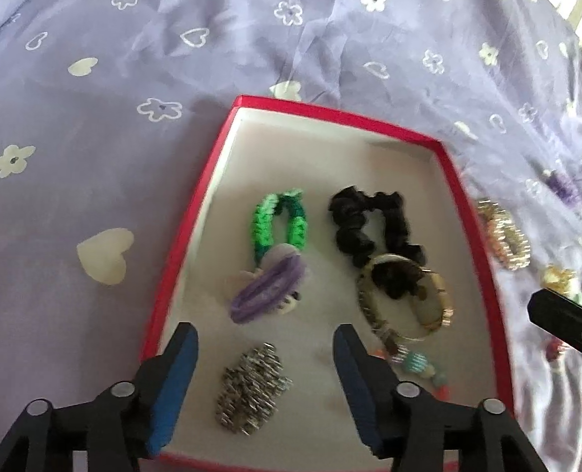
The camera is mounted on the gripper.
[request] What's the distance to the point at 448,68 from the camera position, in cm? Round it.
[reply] I'd say 42 cm.
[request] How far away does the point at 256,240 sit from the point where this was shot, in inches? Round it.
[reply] Depth: 7 in.
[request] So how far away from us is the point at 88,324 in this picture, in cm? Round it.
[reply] Close to 14 cm.
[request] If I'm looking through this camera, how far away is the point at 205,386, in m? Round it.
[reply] The camera is 0.14 m from the point at 205,386.
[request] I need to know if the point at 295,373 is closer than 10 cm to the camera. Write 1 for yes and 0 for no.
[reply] 0
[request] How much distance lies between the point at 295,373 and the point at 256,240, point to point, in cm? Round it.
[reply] It comes to 8 cm.
